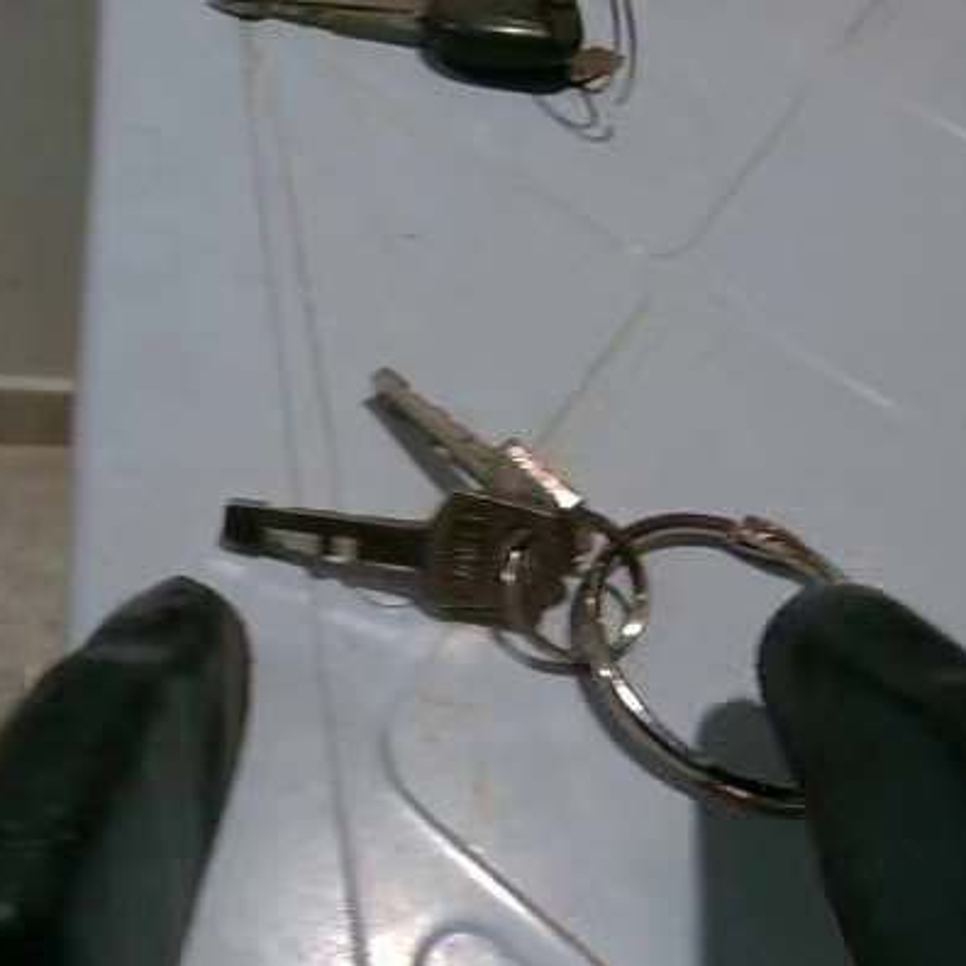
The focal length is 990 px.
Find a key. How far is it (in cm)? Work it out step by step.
Position in the image: (454, 554)
Edges: (242, 500), (561, 580)
Size in the image = √((561 − 242)² + (580 − 500)²) = 329 px
Actual size ≈ 3.8 cm
Depth = focal length × actual size / size in the image = 990 × 3.8 / 329 = 11.4 cm
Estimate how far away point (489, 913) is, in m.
0.092
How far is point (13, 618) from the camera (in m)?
0.894
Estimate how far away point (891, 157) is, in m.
0.205
